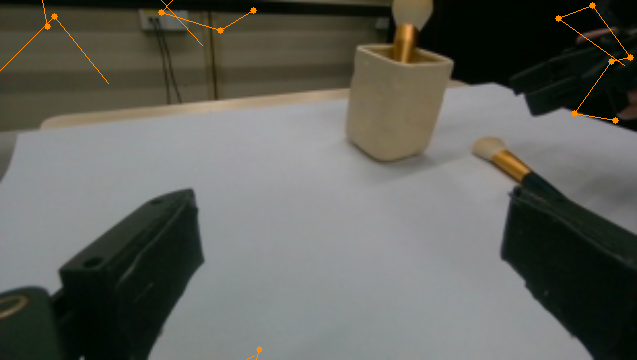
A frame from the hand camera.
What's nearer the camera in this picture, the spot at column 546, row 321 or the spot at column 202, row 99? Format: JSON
{"estimate": "spot at column 546, row 321"}
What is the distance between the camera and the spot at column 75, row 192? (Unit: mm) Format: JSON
{"estimate_mm": 273}
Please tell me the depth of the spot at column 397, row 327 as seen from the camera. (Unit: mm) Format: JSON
{"estimate_mm": 195}
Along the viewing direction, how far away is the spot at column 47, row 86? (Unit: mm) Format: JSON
{"estimate_mm": 1147}
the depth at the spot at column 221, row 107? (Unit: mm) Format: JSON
{"estimate_mm": 511}
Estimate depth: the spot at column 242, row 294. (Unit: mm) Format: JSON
{"estimate_mm": 205}
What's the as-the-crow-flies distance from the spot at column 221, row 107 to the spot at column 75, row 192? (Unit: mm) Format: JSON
{"estimate_mm": 274}
